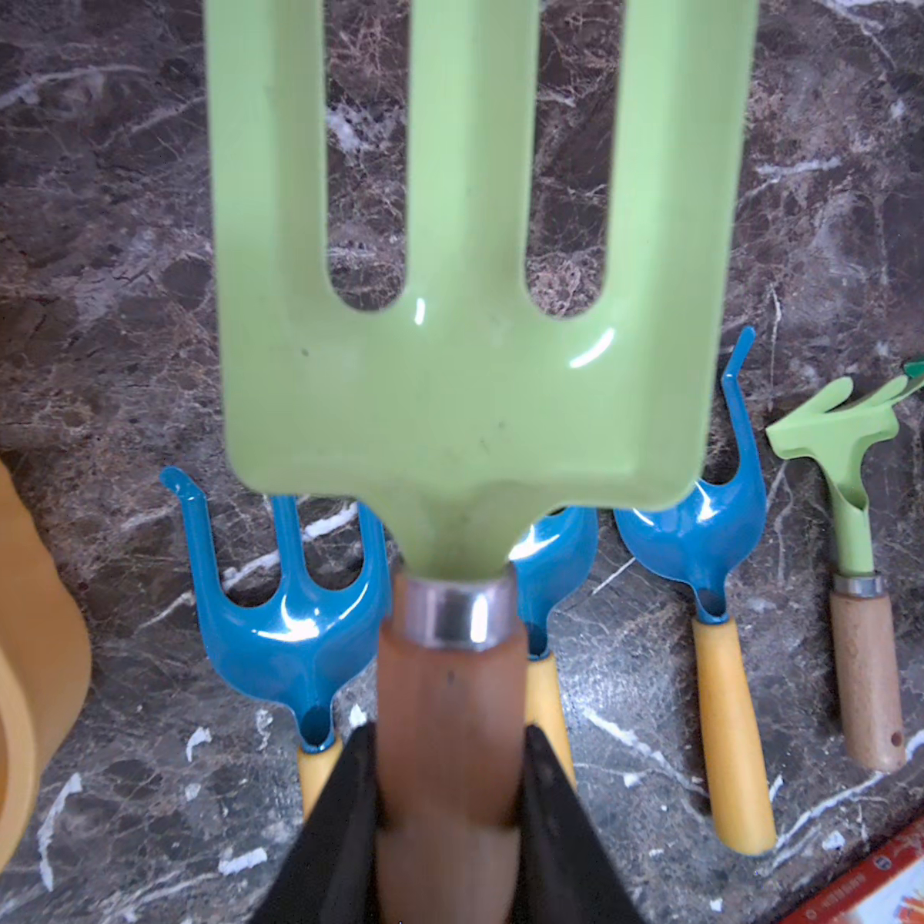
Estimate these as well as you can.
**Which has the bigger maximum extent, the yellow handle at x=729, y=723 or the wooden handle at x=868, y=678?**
yellow handle

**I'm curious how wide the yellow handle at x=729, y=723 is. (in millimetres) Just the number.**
23

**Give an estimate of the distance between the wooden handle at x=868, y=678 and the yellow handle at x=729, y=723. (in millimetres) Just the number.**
75

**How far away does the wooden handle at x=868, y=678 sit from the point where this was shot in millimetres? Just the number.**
240

